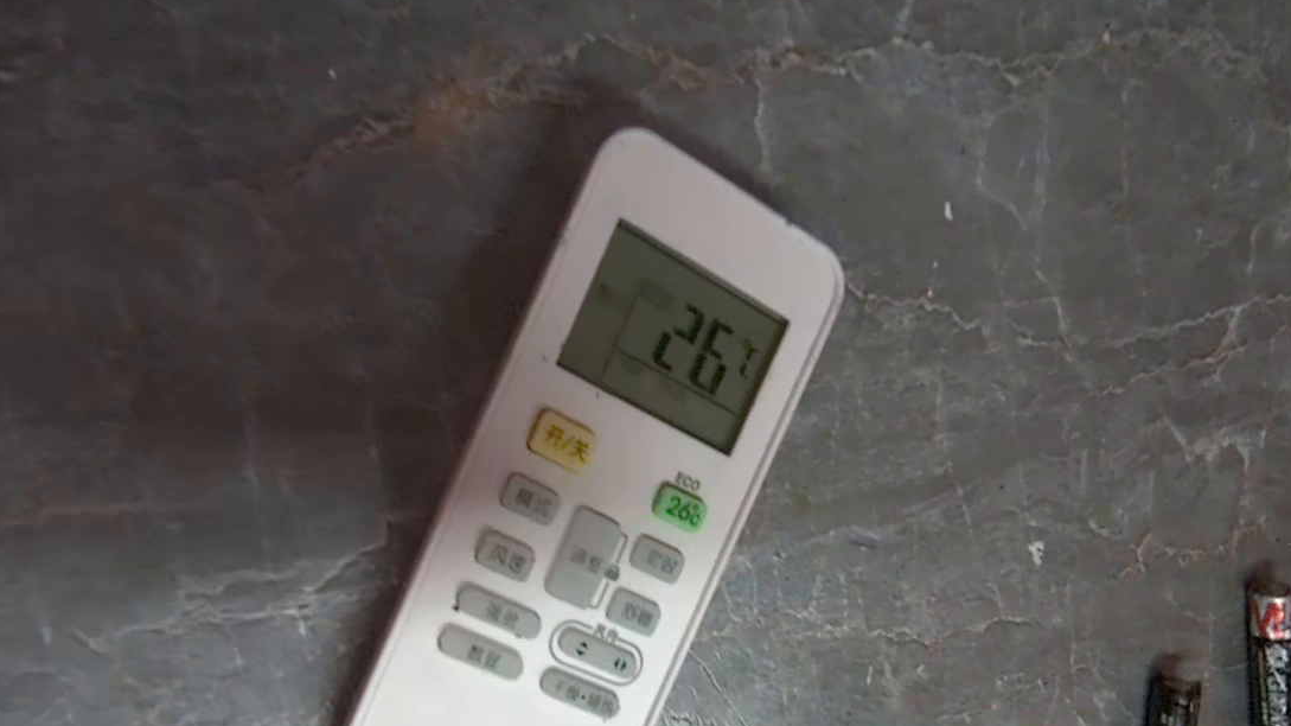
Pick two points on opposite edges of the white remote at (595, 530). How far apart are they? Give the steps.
Physical size ≈ 5.4 cm
Edges: (457, 469), (716, 584)
Size in the image = √((716 - 457)² + (584 - 469)²) = 283 px
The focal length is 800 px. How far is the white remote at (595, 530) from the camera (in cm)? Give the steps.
Depth = focal length × physical size / size in the image = 800 × 5.4 / 283 = 15.3 cm
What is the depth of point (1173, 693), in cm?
20.5
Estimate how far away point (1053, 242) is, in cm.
18.4
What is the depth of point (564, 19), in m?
0.15
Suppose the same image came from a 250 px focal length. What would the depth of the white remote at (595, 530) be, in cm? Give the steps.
Depth = focal length × physical size / size in the image = 250 × 5.4 / 283 = 4.8 cm
